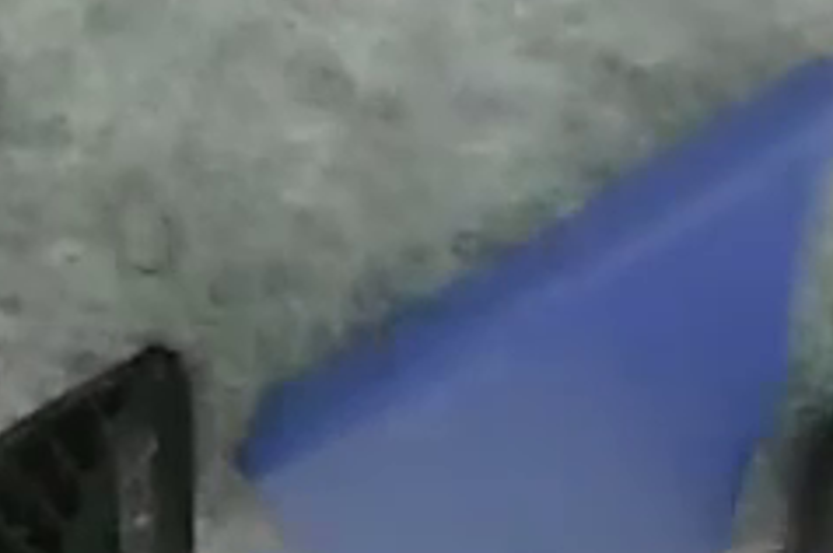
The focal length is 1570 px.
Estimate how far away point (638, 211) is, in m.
0.108
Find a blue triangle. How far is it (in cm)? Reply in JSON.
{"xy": [512, 470], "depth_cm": 11.5}
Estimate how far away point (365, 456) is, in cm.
11.5
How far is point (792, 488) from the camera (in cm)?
12.0
